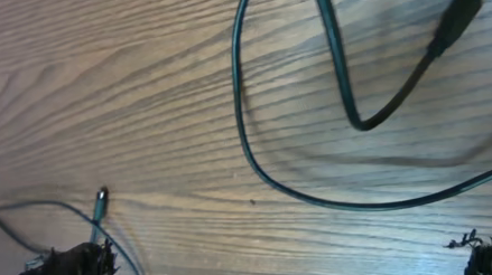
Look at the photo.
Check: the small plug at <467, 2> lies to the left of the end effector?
Nope.
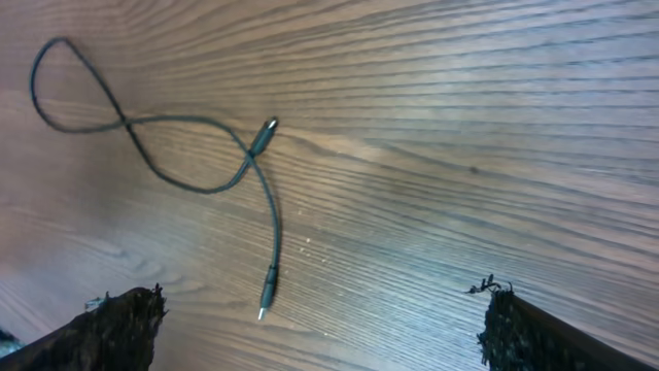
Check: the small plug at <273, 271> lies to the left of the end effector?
Yep.
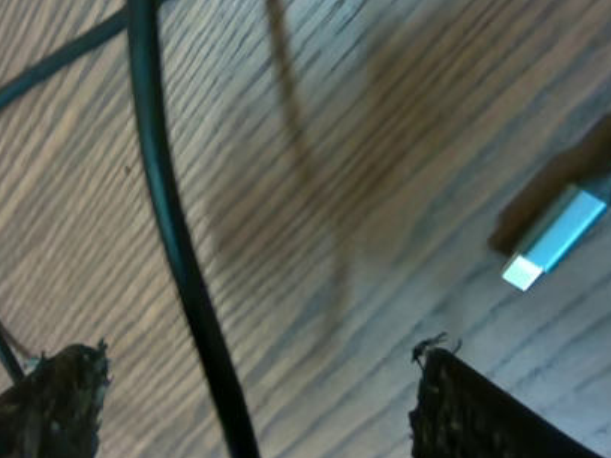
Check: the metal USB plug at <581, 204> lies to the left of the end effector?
Nope.
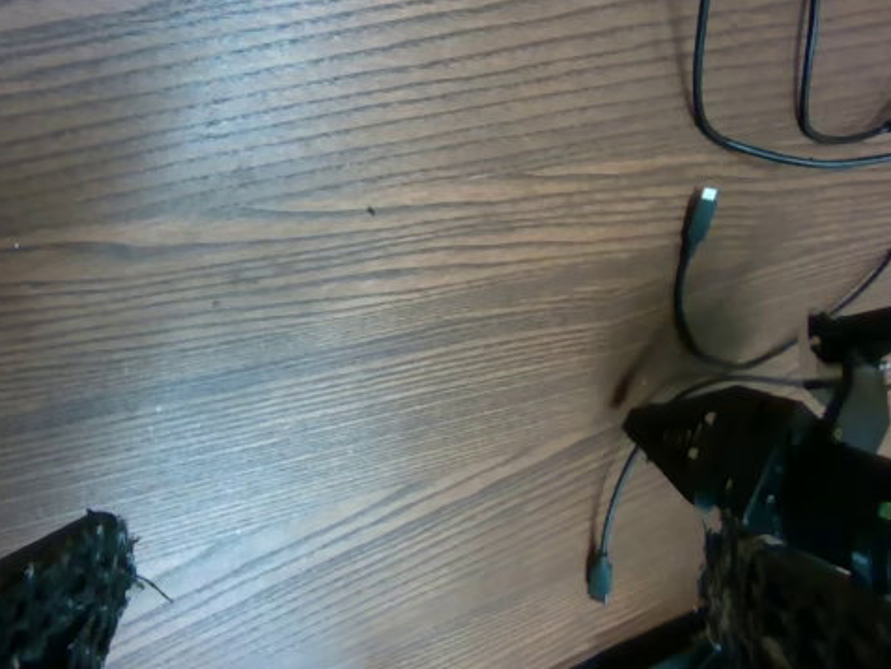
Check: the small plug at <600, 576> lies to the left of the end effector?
Nope.
